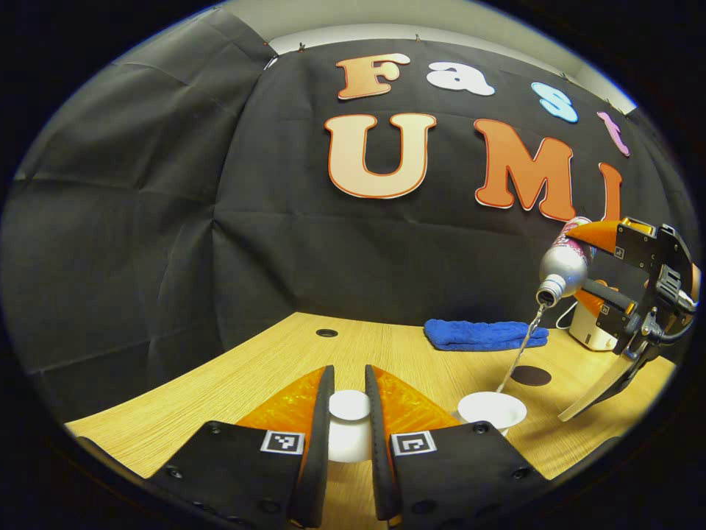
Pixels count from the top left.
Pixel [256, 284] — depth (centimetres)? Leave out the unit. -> 67.3
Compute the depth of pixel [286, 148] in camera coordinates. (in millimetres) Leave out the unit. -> 635
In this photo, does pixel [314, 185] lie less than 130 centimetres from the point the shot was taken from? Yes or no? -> yes
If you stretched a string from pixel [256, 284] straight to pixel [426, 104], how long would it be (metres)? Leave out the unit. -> 0.828
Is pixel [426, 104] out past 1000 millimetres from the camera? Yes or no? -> no
